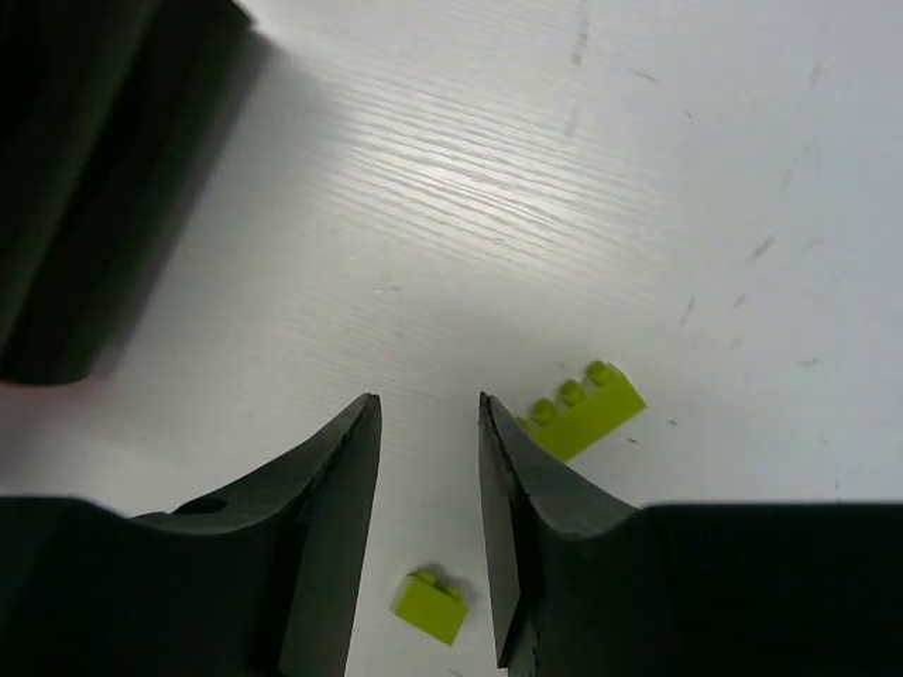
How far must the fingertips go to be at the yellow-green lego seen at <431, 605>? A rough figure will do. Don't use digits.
Sixteen centimetres
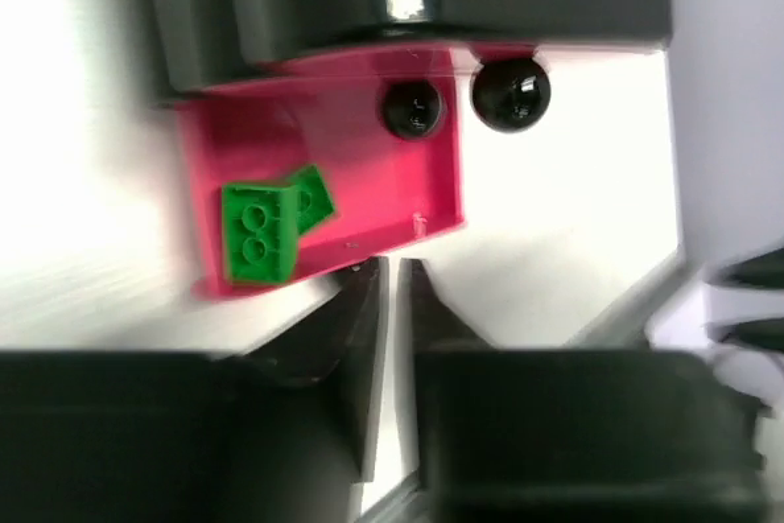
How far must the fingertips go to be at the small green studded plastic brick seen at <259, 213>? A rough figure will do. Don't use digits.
Thirteen centimetres
